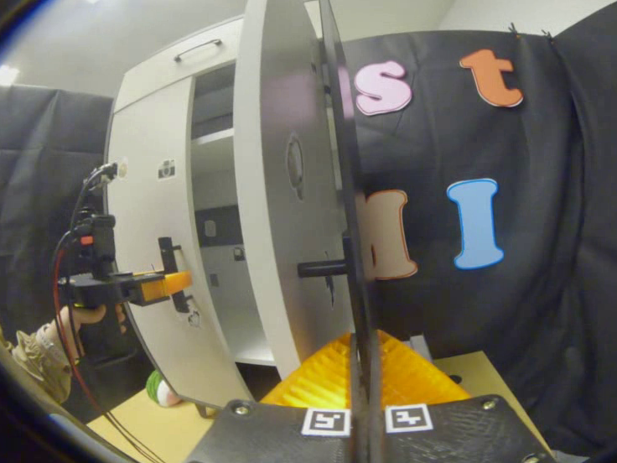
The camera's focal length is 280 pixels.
Where along the depth axis is the spot at pixel (x=541, y=118), counting from the camera? Give it in cm. Reply in plain English.
The spot at pixel (x=541, y=118) has a depth from the camera of 59.2 cm.
Where along the depth axis is the spot at pixel (x=537, y=147), counting from the camera? Give it in cm. Reply in plain English.
The spot at pixel (x=537, y=147) has a depth from the camera of 61.9 cm.
Where along the depth axis is the spot at pixel (x=458, y=360), counting from the camera? Give it in cm. Reply in plain English.
The spot at pixel (x=458, y=360) has a depth from the camera of 74.6 cm.
